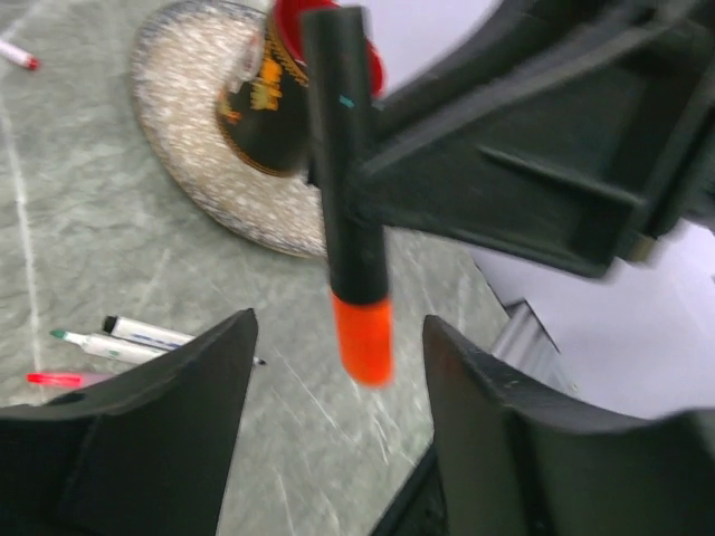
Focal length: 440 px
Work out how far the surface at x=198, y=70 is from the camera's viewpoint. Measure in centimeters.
38.7 centimeters
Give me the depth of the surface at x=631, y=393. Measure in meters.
0.578 meters
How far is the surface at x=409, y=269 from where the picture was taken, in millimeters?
481 millimeters
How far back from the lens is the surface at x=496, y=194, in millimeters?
114 millimeters
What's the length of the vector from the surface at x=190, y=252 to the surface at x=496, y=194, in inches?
10.5 inches
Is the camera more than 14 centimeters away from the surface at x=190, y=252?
Yes
